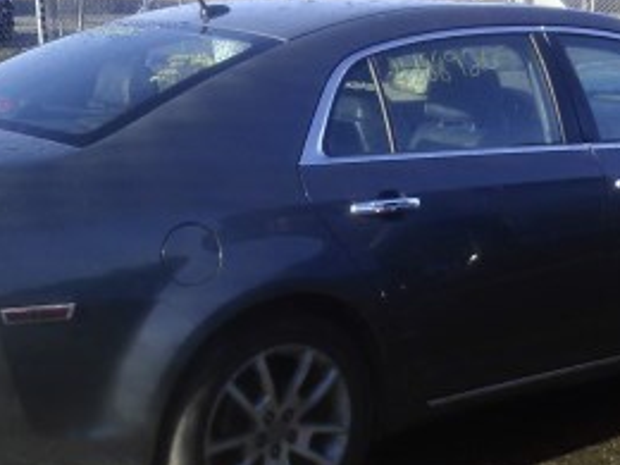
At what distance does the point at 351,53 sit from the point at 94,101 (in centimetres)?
85

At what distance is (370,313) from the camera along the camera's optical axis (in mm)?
4359

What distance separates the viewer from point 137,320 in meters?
3.87

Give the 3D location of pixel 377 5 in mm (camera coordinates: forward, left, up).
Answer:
(5046, -242, 805)

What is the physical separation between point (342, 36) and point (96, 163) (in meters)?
1.05

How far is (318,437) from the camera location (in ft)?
14.3

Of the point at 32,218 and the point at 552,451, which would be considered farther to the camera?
the point at 552,451

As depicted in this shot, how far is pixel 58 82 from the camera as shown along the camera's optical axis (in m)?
4.77

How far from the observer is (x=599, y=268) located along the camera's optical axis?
498 cm

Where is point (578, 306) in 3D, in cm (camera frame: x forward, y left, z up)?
(495, -95, -26)

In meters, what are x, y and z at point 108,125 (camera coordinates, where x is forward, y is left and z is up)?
(4.22, 0.60, 0.32)

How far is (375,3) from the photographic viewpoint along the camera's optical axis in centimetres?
514

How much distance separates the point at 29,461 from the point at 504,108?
211 cm

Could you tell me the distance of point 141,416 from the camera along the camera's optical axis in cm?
390

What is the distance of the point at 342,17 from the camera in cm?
482

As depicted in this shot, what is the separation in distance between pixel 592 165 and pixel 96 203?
1.95m

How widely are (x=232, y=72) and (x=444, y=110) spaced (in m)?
0.77

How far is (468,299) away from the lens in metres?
4.60

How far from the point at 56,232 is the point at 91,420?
0.53 metres

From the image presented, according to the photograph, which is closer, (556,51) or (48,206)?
(48,206)

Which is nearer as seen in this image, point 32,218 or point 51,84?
point 32,218
